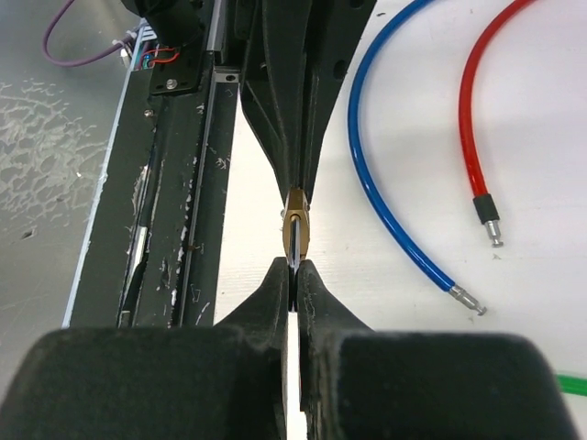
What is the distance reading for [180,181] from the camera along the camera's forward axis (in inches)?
16.67

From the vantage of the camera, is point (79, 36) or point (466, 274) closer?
point (466, 274)

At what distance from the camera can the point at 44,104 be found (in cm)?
52.2

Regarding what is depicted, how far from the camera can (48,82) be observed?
0.540 metres

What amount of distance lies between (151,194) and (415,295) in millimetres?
312

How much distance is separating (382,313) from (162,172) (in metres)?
0.300

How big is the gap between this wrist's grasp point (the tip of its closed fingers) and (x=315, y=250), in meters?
0.211

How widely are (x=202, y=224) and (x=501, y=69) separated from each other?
37.4cm

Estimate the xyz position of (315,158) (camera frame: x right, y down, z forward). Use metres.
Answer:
(0.011, -0.038, 0.205)

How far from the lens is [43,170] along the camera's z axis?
1.556ft

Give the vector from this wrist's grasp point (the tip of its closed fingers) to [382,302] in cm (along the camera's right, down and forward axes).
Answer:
(7.9, 5.3, 17.8)

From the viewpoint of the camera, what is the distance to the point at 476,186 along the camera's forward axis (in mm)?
336

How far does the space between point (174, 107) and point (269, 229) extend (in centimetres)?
22.3

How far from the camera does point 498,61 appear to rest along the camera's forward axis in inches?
15.50

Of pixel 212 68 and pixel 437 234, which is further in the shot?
pixel 212 68

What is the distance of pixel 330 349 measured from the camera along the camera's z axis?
39mm

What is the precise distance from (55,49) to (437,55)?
22.77 inches

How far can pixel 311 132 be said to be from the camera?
197 mm

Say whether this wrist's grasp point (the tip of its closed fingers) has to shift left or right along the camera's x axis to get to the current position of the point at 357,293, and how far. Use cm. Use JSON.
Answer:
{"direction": "right", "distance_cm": 5.7}

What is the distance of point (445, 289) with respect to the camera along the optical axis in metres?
0.312

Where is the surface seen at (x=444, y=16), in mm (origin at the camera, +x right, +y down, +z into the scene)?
(179, -252, 431)

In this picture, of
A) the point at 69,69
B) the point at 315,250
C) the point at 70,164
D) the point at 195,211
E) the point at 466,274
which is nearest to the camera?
the point at 466,274

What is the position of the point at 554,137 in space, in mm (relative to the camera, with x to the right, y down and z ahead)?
(254, -85, 350)

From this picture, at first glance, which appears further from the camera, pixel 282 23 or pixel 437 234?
pixel 437 234

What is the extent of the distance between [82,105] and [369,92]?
39.9 cm

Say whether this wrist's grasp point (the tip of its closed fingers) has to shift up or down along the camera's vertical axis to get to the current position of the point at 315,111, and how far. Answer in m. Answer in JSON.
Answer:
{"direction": "up", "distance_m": 0.079}

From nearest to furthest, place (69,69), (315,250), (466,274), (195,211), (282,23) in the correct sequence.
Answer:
(282,23) < (466,274) < (315,250) < (195,211) < (69,69)
